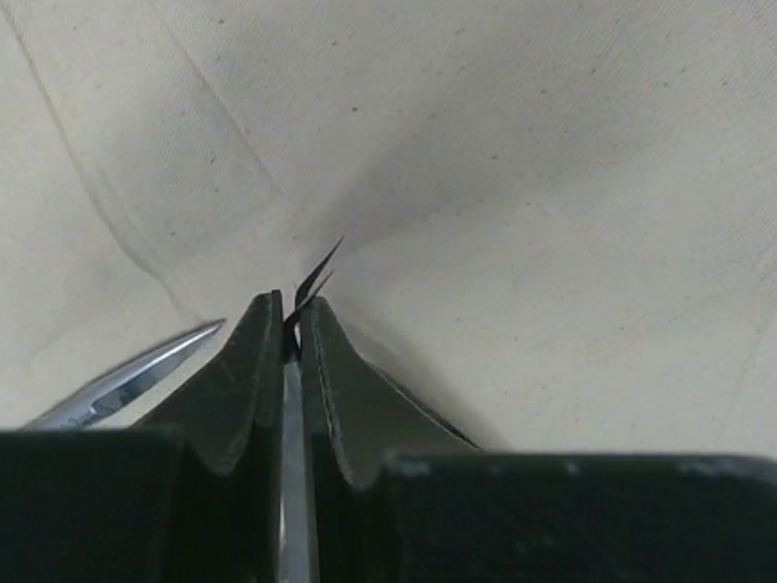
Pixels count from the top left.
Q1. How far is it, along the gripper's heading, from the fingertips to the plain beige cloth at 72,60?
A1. Approx. 1.5 in

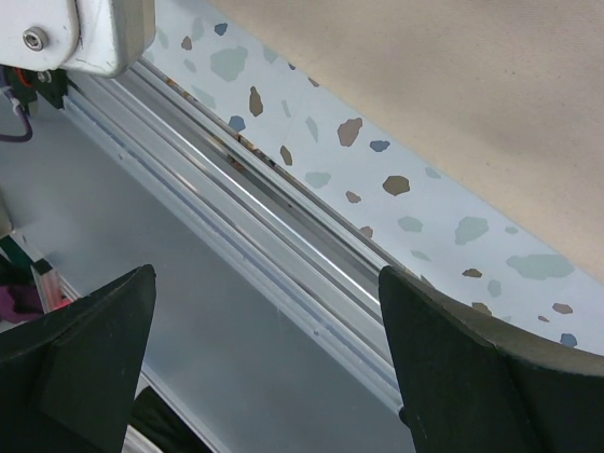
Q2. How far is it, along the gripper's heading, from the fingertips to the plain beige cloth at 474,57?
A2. Approx. 3.3 in

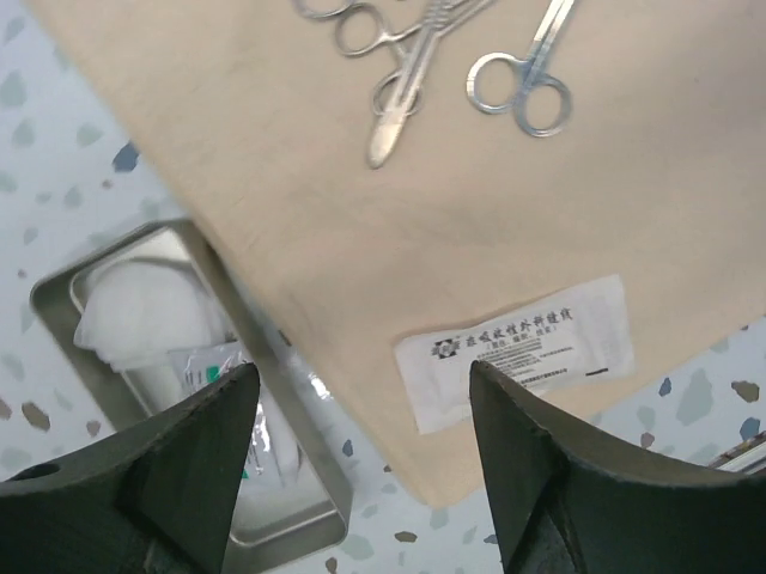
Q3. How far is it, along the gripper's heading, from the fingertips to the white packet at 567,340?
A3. Approx. 2.6 in

